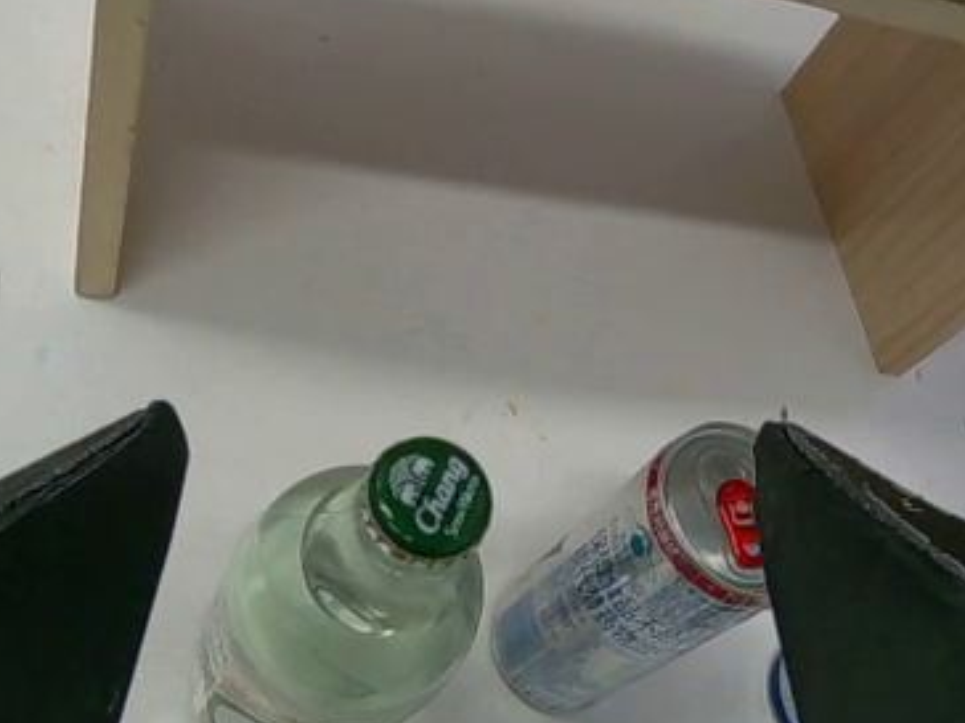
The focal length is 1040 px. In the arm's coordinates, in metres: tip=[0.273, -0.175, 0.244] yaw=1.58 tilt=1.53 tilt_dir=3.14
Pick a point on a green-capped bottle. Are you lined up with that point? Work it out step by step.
Green-capped bottle: at (353, 594)
Where the gripper would land if it went straight down: (263, 699)
Gap right in the picture: about 0.010 m
Gap up in the picture: about 0.014 m
Picture right, in the arm's axes = (cos(yaw), sin(yaw)) = (cos(1.58), sin(1.58)) = (-0.009, 1.000)
Picture up, in the arm's axes = (-sin(yaw), cos(yaw)) = (-1.000, -0.009)
Move = gap right * picture right + gap up * picture up = 0.010 * (-0.009, 1.000) + 0.014 * (-1.000, -0.009) = (-0.014, 0.010) m
Goal = tip + move = (0.273, -0.175) + (-0.014, 0.010) = (0.259, -0.165) m
Length of the move = sqrt((-0.014)^2 + 0.010^2) = 0.017 m
Lined up (within 0.02 m)? 0.017 < 0.02, so yes
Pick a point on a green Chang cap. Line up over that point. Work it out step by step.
Green Chang cap: at (430, 493)
Where the gripper would land if it went straight down: (263, 699)
Gap right in the picture: about 0.015 m
Gap up in the picture: about 0.024 m
Picture right, in the arm's axes = (cos(yaw), sin(yaw)) = (cos(1.58), sin(1.58)) = (-0.009, 1.000)
Picture up, in the arm's axes = (-sin(yaw), cos(yaw)) = (-1.000, -0.009)
Move = gap right * picture right + gap up * picture up = 0.015 * (-0.009, 1.000) + 0.024 * (-1.000, -0.009) = (-0.024, 0.015) m
Goal = tip + move = (0.273, -0.175) + (-0.024, 0.015) = (0.249, -0.160) m
Length of the move = sqrt((-0.024)^2 + 0.015^2) = 0.028 m
Lined up before moving (within 0.02 m)? 0.028 >= 0.02, so no
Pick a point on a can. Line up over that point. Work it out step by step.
Can: at (658, 576)
Where the gripper would land if it went straight down: (263, 699)
Gap right in the picture: about 0.097 m
Gap up in the picture: about 0.039 m
Picture right, in the arm's axes = (cos(yaw), sin(yaw)) = (cos(1.58), sin(1.58)) = (-0.009, 1.000)
Picture up, in the arm's axes = (-sin(yaw), cos(yaw)) = (-1.000, -0.009)
Move = gap right * picture right + gap up * picture up = 0.097 * (-0.009, 1.000) + 0.039 * (-1.000, -0.009) = (-0.040, 0.097) m
Goal = tip + move = (0.273, -0.175) + (-0.040, 0.097) = (0.233, -0.078) m
Length of the move = sqrt((-0.040)^2 + 0.097^2) = 0.105 m
Lined up before moving (within 0.02 m)? 0.105 >= 0.02, so no
